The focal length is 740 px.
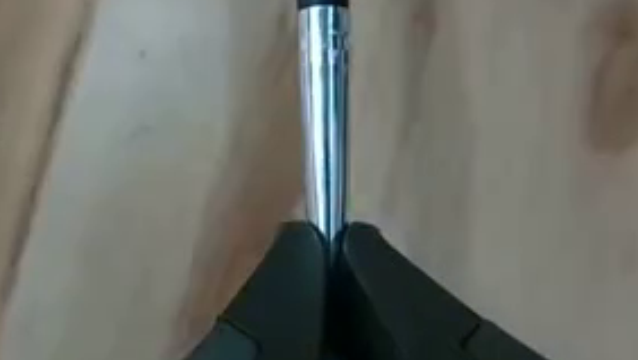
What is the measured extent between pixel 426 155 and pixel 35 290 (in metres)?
0.075

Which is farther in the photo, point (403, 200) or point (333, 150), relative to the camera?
point (403, 200)

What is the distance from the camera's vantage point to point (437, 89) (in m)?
0.145

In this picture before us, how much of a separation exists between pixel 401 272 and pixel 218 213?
1.85 inches

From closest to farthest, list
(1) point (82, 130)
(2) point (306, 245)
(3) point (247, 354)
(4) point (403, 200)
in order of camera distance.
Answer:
(3) point (247, 354) < (2) point (306, 245) < (1) point (82, 130) < (4) point (403, 200)

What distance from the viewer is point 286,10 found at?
0.442 ft

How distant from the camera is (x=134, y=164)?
123mm

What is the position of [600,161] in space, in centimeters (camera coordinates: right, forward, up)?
(5.9, 15.7, 0.4)

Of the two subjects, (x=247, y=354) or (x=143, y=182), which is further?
(x=143, y=182)

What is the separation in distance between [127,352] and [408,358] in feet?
0.217

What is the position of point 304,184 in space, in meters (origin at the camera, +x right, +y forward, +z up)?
(-0.003, 0.134, -0.001)

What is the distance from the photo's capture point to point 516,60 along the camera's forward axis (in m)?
0.152

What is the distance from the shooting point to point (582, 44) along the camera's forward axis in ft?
0.518

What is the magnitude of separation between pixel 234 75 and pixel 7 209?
45 mm

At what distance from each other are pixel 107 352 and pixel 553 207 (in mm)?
91

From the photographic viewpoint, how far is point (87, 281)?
120mm

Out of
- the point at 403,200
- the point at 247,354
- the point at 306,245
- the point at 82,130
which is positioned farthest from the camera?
the point at 403,200

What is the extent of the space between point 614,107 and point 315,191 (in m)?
0.085

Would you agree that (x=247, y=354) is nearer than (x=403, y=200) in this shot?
Yes

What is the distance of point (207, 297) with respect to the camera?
12.7cm

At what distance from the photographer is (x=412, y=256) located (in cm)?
14.1

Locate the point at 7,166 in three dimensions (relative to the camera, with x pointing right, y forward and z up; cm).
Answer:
(-5.1, 11.6, 0.2)

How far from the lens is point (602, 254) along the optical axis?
0.156 metres
